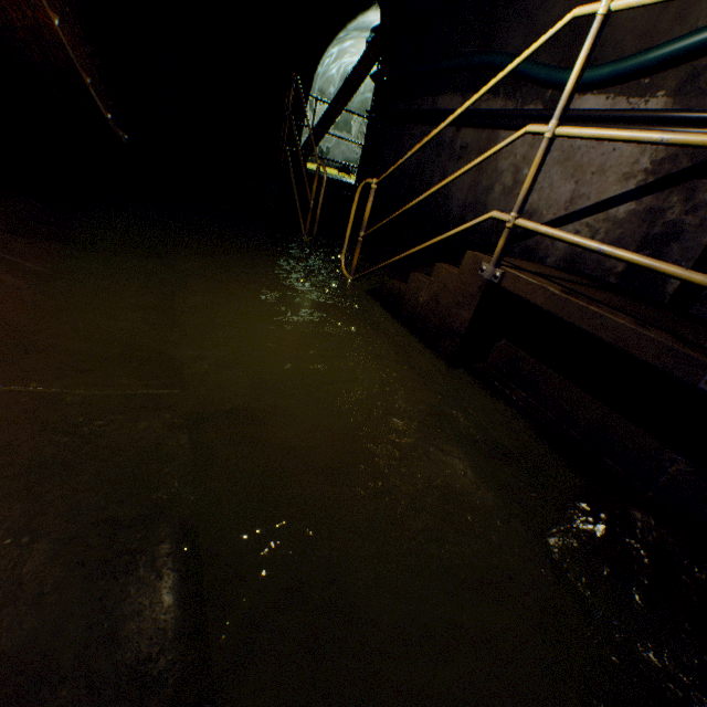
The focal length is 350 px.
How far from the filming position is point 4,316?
69.2 inches

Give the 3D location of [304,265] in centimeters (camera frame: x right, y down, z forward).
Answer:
(-65, -116, 466)

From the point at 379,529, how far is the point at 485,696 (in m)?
0.60

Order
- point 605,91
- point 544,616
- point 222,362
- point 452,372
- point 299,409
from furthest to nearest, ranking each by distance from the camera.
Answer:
point 605,91 > point 452,372 > point 222,362 > point 299,409 > point 544,616

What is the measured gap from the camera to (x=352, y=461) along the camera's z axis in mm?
1814

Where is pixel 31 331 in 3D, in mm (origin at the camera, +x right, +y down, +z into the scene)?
(-1606, -107, 1763)

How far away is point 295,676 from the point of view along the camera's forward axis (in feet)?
3.35

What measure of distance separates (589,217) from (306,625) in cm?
353

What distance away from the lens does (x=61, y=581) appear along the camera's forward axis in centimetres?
96

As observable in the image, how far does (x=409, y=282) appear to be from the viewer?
9.66 feet

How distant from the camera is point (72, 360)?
1.70 metres

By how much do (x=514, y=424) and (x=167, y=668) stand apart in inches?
79.7

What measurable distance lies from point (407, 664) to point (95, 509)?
1111 mm

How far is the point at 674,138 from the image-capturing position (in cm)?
142

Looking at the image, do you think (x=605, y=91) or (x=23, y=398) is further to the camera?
(x=605, y=91)

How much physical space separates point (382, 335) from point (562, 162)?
89.3 inches

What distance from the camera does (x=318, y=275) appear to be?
14.5ft

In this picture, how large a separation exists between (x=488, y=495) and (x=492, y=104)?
13.5 ft

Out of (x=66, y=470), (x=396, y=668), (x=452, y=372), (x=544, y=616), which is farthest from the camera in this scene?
(x=452, y=372)

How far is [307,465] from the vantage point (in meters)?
1.71

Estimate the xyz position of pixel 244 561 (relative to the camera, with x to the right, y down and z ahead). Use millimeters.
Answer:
(-387, 742, 1259)

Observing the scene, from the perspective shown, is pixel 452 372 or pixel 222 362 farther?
pixel 452 372
